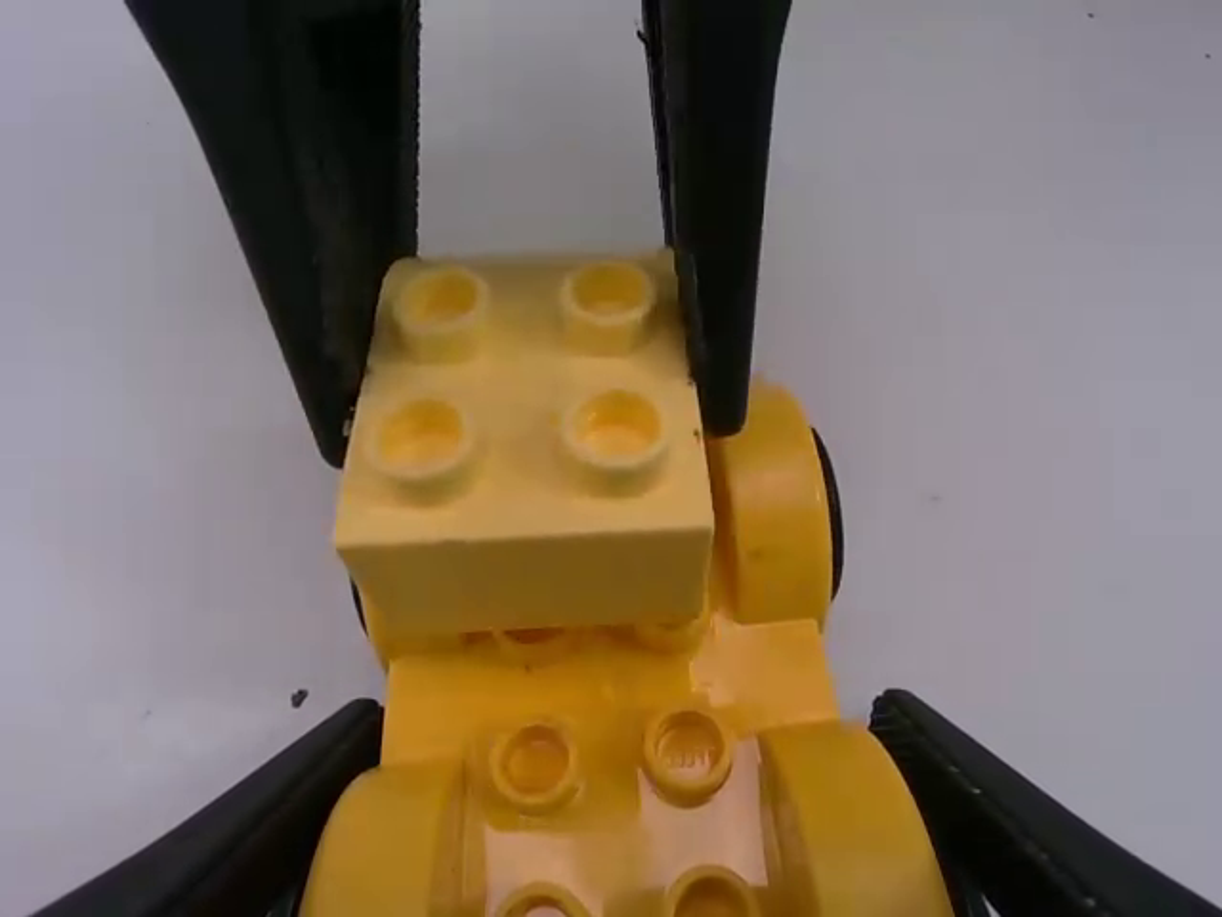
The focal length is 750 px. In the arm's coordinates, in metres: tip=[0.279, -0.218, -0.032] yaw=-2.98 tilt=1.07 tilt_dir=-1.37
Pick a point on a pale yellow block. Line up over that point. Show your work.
Pale yellow block: pixel (526, 516)
Spot straight below the gripper: (631, 736)
Error right in the image ≈ -0.004 m
Error up in the image ≈ 0.005 m
Image right, in the arm's axes = (cos(yaw), sin(yaw)) = (cos(-2.98), sin(-2.98)) = (-0.987, -0.161)
Image up, in the arm's axes = (-sin(yaw), cos(yaw)) = (0.161, -0.987)
Move = error right × image right + error up × image up = -0.004 × (-0.987, -0.161) + 0.005 × (0.161, -0.987) = (0.005, -0.004) m
New position = tip + move = (0.279, -0.218) + (0.005, -0.004) = (0.284, -0.222) m
Distance to move = √(0.005² + (-0.004)²) = 0.006 m
Lined up before the move (within 0.02 m)? 0.006 < 0.02, so yes
